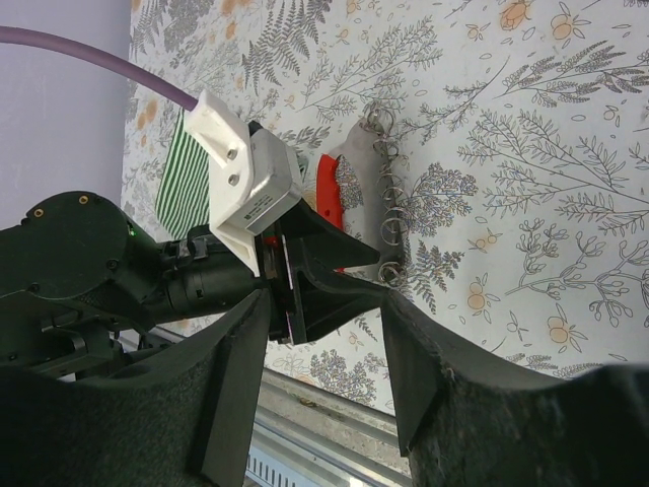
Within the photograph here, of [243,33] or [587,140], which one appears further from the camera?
[243,33]

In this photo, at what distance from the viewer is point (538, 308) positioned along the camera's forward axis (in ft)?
0.878

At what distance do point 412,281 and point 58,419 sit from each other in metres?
0.310

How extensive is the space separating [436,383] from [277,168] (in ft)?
0.463

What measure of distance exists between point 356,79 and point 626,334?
0.298 meters

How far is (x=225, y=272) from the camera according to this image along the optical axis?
0.254 metres

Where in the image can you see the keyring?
(391, 225)

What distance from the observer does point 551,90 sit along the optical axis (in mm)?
266

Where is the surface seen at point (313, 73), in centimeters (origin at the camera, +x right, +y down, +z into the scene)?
(-1.5, -18.4, 41.7)

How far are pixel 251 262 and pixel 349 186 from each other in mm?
182

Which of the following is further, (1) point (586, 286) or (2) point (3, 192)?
(2) point (3, 192)

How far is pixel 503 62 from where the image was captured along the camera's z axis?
287 millimetres

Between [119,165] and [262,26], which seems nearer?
[262,26]

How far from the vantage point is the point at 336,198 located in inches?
15.18

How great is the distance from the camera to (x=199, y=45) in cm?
57.4

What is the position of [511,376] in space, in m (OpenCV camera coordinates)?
(0.032, 0.023, 0.069)

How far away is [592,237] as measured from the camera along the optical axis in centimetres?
24.8

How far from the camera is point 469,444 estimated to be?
2.39 inches
